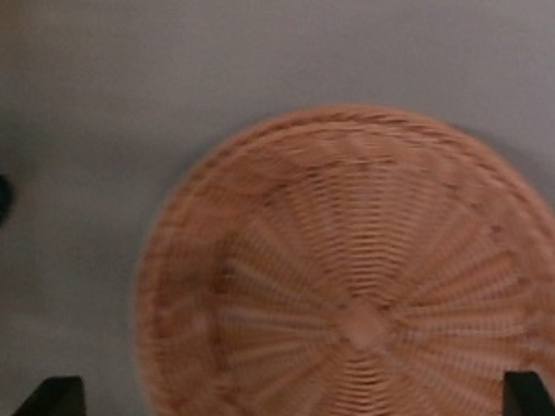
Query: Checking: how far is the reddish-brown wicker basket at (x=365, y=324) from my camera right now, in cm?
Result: Close to 48.8 centimeters.
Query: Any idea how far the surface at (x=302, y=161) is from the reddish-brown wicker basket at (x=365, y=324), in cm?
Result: It's about 11.7 centimeters.
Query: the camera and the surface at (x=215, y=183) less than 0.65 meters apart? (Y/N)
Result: Y.
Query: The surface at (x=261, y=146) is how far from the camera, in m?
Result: Its depth is about 0.457 meters.
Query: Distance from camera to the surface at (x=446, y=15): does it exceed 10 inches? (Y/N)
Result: Y.
